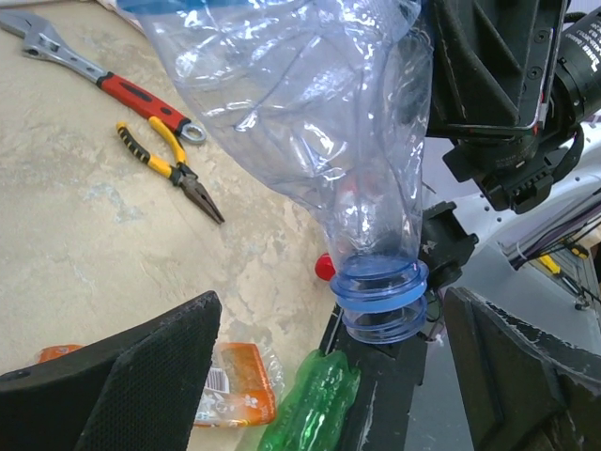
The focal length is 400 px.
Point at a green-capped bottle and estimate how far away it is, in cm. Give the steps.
Pixel: (305, 427)
Endpoints: (288, 394), (342, 424)
Size in the image = √((342 - 288)² + (424 - 394)²) = 62 px
True size ≈ 5.4 cm
Distance from the camera = focal length · true size / size in the image = 400 · 5.4 / 62 = 34.8 cm
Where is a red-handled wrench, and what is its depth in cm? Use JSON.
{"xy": [45, 47], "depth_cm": 46.4}
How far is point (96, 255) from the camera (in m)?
0.375
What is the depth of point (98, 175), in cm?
42.2
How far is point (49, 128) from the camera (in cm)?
42.2
